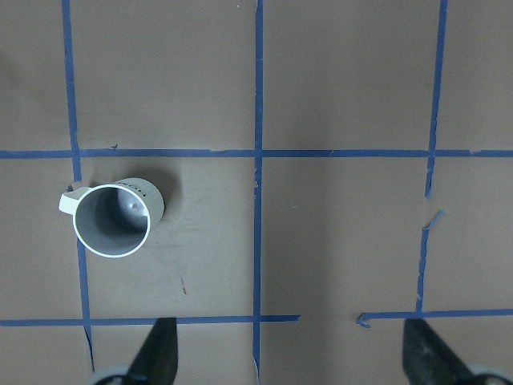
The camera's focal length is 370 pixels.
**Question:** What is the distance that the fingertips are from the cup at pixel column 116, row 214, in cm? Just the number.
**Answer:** 39.8

